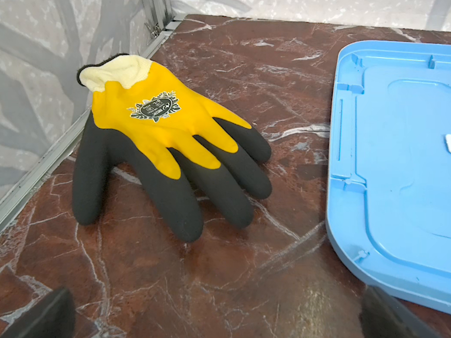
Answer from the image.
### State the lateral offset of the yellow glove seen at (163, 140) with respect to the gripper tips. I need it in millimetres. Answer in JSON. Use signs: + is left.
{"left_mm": 37}

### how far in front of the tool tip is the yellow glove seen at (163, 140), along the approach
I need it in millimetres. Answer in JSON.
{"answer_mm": 132}

